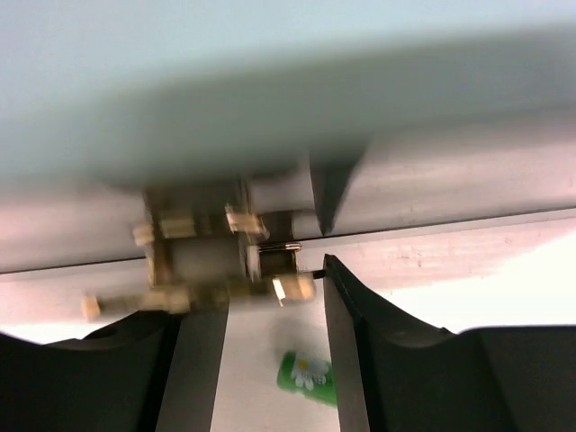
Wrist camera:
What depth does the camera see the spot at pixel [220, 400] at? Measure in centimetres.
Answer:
Around 18.1cm.
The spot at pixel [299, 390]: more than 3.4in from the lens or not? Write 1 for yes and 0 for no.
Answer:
1
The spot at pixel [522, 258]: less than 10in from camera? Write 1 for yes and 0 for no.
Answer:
1
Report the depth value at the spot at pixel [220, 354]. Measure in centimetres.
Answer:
Around 12.3cm.
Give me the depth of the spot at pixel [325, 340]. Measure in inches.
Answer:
Around 7.0in.
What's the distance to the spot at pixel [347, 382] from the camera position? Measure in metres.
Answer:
Around 0.090m.
